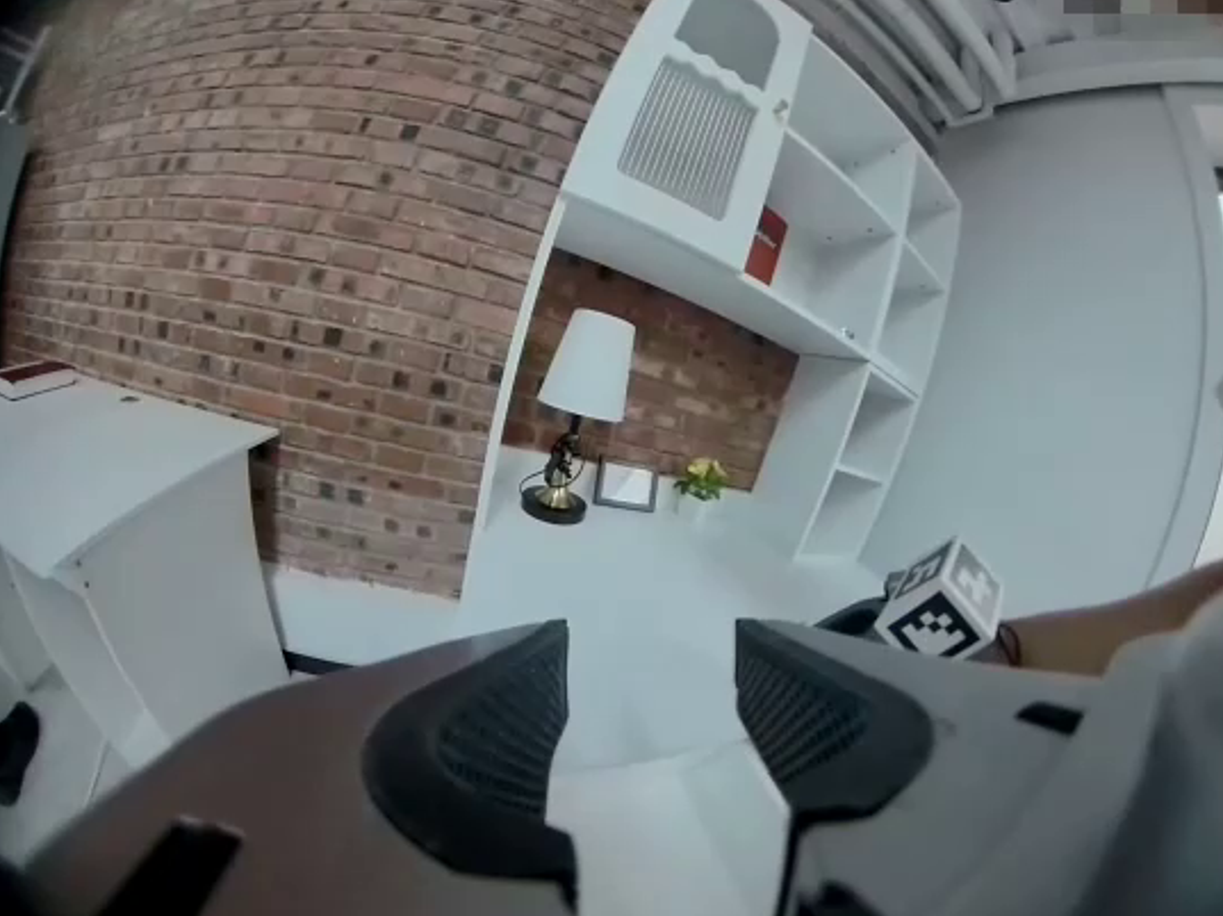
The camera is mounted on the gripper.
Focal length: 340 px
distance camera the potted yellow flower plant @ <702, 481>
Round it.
~82 centimetres
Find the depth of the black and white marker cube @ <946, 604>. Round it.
~18 centimetres
